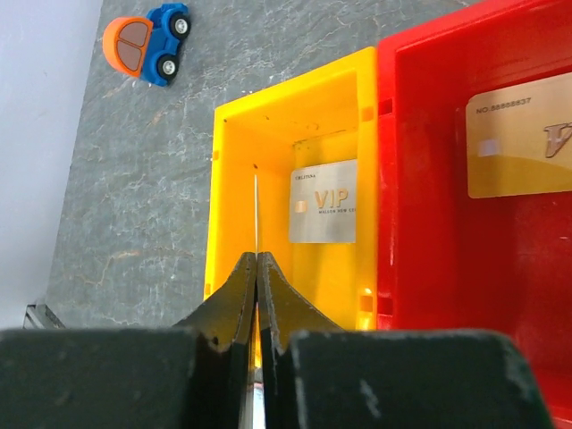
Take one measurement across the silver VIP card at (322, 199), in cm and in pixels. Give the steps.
True span: about 5.5 cm
Edge pixels: (322, 164), (322, 242)
Span in the image = 242 - 164 = 78 px
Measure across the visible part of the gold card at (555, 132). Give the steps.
True span: about 5.6 cm
Edge pixels: (551, 78), (560, 190)
Span in the image = sqrt((560 - 551)^2 + (190 - 78)^2) = 112 px
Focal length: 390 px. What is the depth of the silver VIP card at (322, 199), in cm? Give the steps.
Distance = focal length * true span / span in the image = 390 * 5.5 / 78 = 27.5 cm
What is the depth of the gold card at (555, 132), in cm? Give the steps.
Distance = focal length * true span / span in the image = 390 * 5.6 / 112 = 19.5 cm
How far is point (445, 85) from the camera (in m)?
0.200
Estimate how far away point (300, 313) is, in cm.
8.7
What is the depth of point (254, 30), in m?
0.369
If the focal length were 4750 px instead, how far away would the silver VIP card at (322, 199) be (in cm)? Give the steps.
Distance = focal length * true span / span in the image = 4750 * 5.5 / 78 = 334.9 cm
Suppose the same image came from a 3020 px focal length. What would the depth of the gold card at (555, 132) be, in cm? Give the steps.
Distance = focal length * true span / span in the image = 3020 * 5.6 / 112 = 151.0 cm
